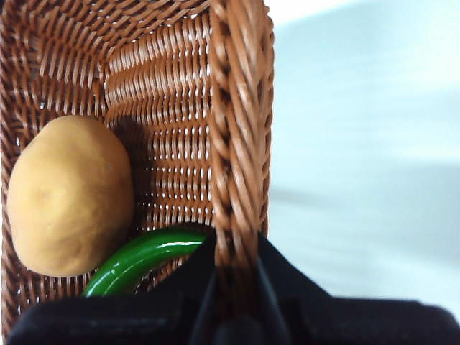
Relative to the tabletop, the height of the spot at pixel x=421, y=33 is 0mm.
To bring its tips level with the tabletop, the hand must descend 171mm.
